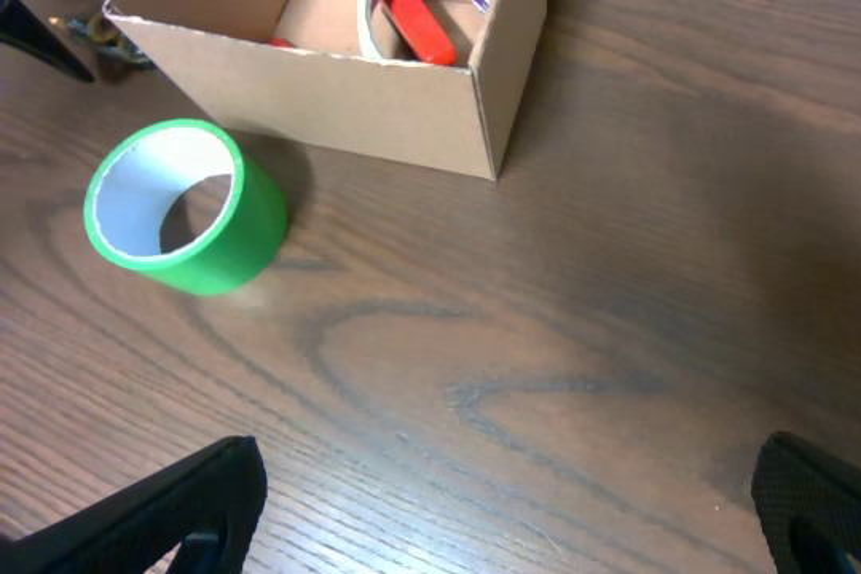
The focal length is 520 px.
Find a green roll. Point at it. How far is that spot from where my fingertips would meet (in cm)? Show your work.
Where the fingertips would meet: pixel (504, 474), depth ≈ 9.5 cm
Green roll: pixel (182, 152), depth ≈ 30.2 cm
Forward = object depth − fingertip depth = 30.2 − 9.5 = 20.7 cm
Right of the fingertips ≈ -19.0 cm
Down from the fingertips ≈ -11.3 cm
Distance = √(forward² + right² + down²) = √(20.7² + (-19.0)² + (-11.3)²) = 30.3 cm
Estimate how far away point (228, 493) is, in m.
0.087
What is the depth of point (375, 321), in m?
0.293
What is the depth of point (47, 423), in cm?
29.0
